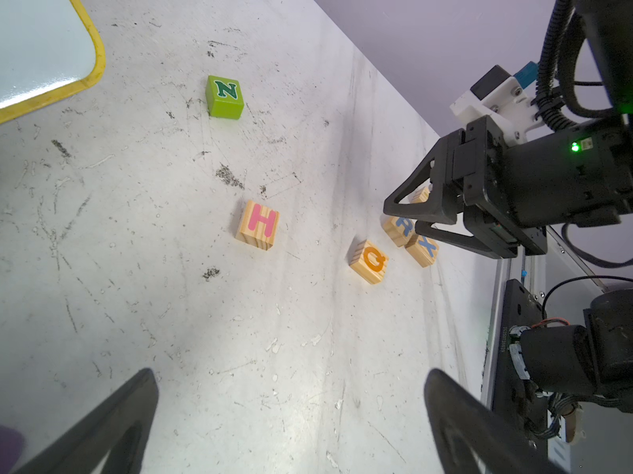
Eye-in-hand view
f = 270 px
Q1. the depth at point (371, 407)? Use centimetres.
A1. about 22.8 cm

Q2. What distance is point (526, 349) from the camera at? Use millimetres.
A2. about 326 mm

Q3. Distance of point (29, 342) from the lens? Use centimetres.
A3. about 13.2 cm

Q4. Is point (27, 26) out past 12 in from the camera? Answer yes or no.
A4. no

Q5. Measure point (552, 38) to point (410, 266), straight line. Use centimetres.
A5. about 20.5 cm

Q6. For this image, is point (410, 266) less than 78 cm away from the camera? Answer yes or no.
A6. yes

